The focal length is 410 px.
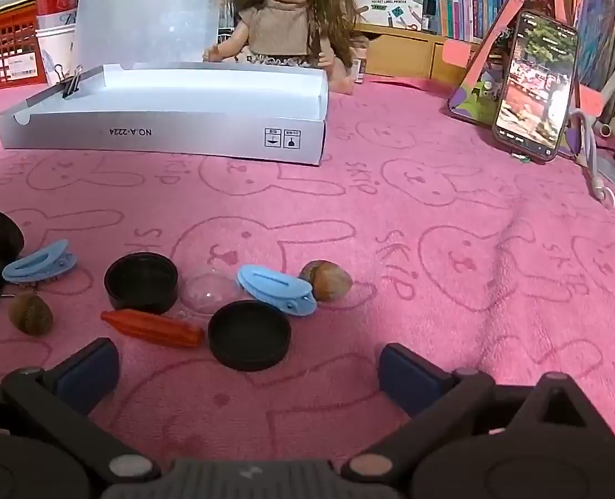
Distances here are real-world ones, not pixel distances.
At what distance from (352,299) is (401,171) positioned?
0.166 metres

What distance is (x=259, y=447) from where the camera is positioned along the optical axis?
127mm

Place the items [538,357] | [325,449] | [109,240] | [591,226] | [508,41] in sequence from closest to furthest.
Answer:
[325,449]
[538,357]
[109,240]
[591,226]
[508,41]

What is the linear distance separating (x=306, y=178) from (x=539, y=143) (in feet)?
0.900

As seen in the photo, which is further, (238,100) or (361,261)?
(238,100)

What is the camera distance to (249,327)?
0.548ft

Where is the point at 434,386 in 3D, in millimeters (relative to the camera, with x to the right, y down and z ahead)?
(34, 36, 101)

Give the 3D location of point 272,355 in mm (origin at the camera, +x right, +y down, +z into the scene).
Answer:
(-13, 41, 154)

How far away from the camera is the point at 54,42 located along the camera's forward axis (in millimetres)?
473

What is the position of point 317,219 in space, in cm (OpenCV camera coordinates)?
(0.6, -1.8, 25.0)

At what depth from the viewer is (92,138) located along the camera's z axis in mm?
297

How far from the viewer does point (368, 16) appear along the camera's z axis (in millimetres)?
575

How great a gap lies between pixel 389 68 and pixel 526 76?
278mm

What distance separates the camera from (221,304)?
176mm

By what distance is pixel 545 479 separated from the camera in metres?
0.049

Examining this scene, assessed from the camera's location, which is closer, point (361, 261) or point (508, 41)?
point (361, 261)

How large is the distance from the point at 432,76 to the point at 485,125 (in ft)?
0.640

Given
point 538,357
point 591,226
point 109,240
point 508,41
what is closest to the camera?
point 538,357

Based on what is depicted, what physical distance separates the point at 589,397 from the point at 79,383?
0.206 metres

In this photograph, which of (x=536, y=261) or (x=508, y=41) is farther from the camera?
(x=508, y=41)

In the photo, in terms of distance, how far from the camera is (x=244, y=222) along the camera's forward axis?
0.782ft

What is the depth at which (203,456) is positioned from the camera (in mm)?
121

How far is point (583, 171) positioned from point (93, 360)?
516mm
